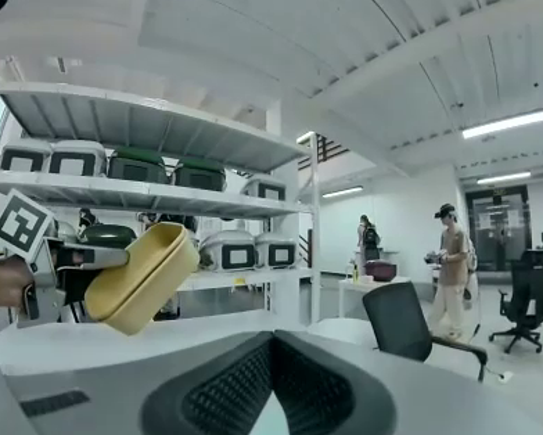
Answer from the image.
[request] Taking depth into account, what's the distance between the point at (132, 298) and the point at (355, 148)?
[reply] 3.27 meters
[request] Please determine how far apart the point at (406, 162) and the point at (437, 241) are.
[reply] 1.70 meters
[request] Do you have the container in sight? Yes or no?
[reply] yes
